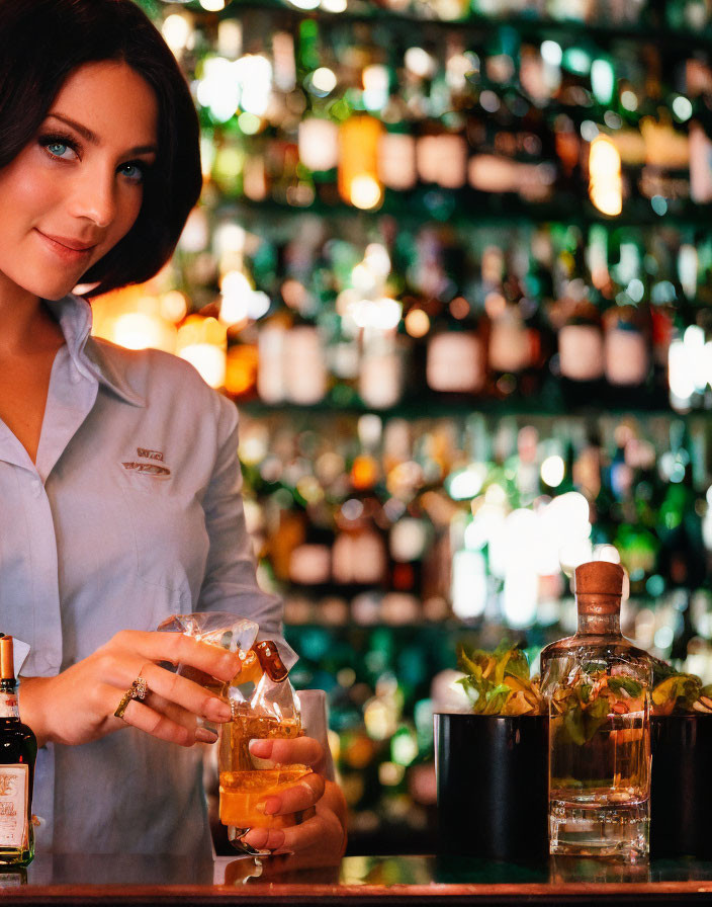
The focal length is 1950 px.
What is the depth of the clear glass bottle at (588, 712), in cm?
148.5
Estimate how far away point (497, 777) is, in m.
1.51
